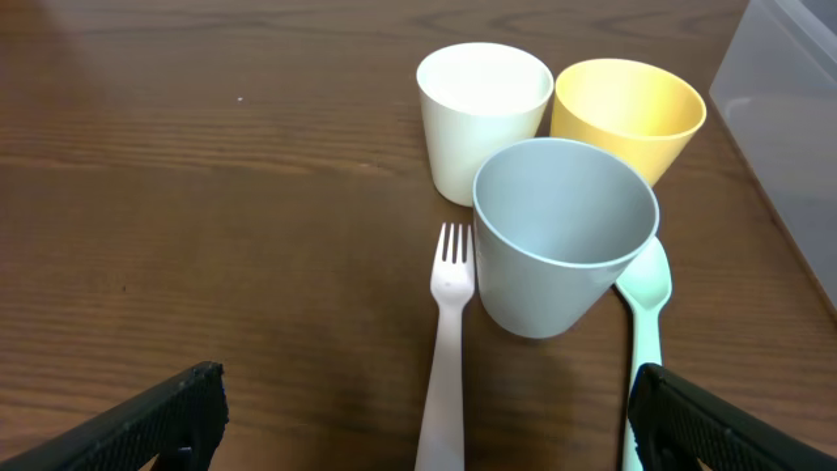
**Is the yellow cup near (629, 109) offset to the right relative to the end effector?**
Yep.

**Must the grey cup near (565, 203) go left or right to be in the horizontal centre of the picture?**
Left.

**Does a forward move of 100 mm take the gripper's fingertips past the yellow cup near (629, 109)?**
Nope.

